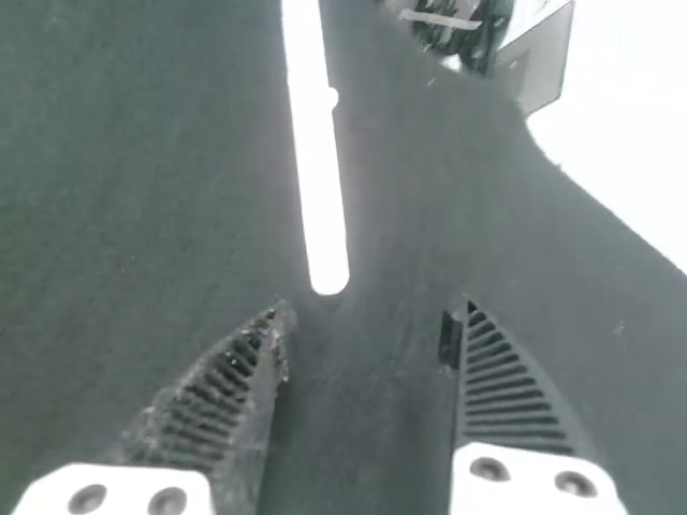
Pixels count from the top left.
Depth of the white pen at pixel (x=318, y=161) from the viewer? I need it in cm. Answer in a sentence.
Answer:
The white pen at pixel (x=318, y=161) sits 16.3 cm from the camera.
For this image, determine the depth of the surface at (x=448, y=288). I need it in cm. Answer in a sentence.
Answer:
The surface at (x=448, y=288) lies at roughly 17.7 cm from the camera.
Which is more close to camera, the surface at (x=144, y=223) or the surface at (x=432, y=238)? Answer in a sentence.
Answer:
Comparing the surface at (x=144, y=223) and the surface at (x=432, y=238), the smaller distance from the camera belongs to the surface at (x=144, y=223).
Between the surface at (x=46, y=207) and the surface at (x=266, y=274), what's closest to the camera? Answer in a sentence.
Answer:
Of the surface at (x=46, y=207) and the surface at (x=266, y=274), the one in front from the camera's view is the surface at (x=46, y=207).
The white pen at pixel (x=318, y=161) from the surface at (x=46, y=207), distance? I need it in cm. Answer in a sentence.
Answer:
The white pen at pixel (x=318, y=161) and the surface at (x=46, y=207) are 8.0 cm apart.
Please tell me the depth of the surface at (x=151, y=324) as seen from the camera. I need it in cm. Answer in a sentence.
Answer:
The surface at (x=151, y=324) has a depth from the camera of 13.0 cm.
